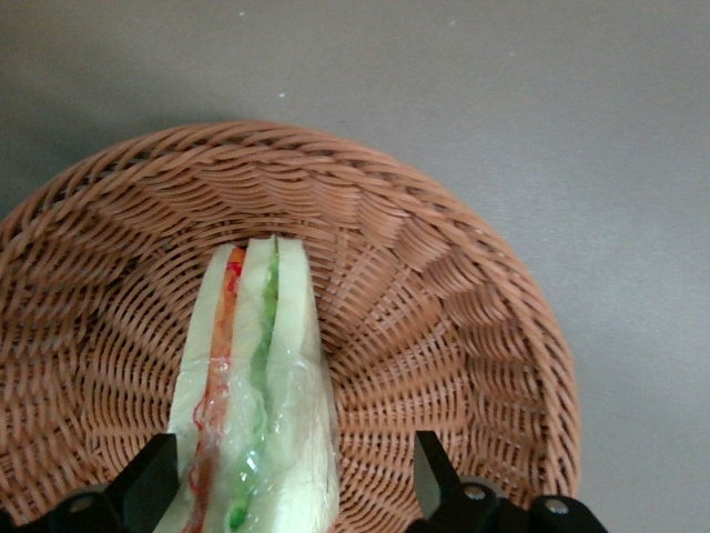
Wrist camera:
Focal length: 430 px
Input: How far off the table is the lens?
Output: It's 22.9 cm up.
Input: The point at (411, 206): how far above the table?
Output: Its height is 5.5 cm.
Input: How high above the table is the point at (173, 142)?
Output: Its height is 5.2 cm.
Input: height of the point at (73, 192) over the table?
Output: Its height is 5.1 cm.
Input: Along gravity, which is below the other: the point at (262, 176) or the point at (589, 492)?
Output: The point at (589, 492) is lower.
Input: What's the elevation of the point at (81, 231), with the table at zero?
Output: Its height is 3.9 cm.
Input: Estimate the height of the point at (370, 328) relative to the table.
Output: It's 1.6 cm up.
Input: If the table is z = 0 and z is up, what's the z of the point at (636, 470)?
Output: Its height is 0.0 cm.
